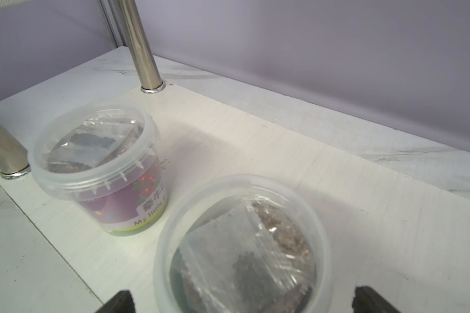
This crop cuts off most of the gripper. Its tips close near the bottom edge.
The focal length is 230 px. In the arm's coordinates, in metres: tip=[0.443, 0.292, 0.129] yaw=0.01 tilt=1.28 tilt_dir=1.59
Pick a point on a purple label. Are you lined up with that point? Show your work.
Purple label: pixel (121, 203)
Where the gripper would land if lowered straight down: (243, 300)
Error right in the image ≈ -0.074 m
Error up in the image ≈ 0.054 m
Image right, in the arm's axes = (cos(yaw), sin(yaw)) = (cos(0.01), sin(0.01)) = (1.000, 0.010)
Image up, in the arm's axes = (-sin(yaw), cos(yaw)) = (-0.010, 1.000)
Move = error right × image right + error up × image up = -0.074 × (1.000, 0.010) + 0.054 × (-0.010, 1.000) = (-0.075, 0.053) m
New position = tip + move = (0.443, 0.292) + (-0.075, 0.053) = (0.368, 0.345) m
Length of the move = √((-0.075)² + 0.053²) = 0.092 m
Lined up (within 0.02 m)? 0.092 ≥ 0.02, so no
